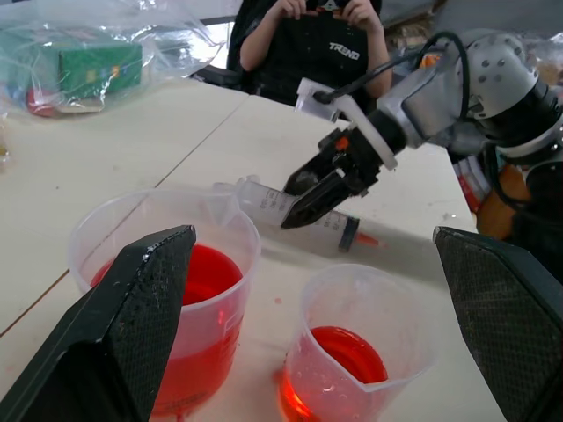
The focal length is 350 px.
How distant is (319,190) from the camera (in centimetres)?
31.1

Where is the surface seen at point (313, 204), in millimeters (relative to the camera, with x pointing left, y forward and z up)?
(-29, 314, 9)

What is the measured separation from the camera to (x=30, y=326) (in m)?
0.234

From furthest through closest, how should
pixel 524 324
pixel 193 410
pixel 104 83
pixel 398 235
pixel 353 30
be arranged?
pixel 353 30 → pixel 104 83 → pixel 398 235 → pixel 193 410 → pixel 524 324

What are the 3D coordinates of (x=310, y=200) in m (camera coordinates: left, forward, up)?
(-0.025, 0.314, 0.013)

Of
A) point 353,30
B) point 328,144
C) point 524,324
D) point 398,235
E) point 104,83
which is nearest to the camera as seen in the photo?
point 524,324

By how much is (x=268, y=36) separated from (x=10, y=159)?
0.808 m

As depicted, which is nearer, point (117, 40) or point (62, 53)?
point (62, 53)

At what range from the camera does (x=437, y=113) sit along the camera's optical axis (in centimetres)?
29.7

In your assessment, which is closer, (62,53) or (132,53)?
(62,53)

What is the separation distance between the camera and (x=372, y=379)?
22.0cm

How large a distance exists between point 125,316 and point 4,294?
256mm

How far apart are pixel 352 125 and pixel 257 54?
0.818m

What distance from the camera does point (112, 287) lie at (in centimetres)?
6.5

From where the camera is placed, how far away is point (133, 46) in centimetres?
54.9

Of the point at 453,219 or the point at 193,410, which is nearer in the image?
the point at 193,410

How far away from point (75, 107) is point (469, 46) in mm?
469

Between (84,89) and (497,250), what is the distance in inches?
21.40

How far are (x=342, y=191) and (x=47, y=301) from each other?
24.7cm

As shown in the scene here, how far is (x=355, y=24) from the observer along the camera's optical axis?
0.968m

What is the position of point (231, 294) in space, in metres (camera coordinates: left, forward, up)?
(0.024, 0.168, -0.039)

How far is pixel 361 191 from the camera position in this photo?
1.032ft

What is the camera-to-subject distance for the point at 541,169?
1.026 feet
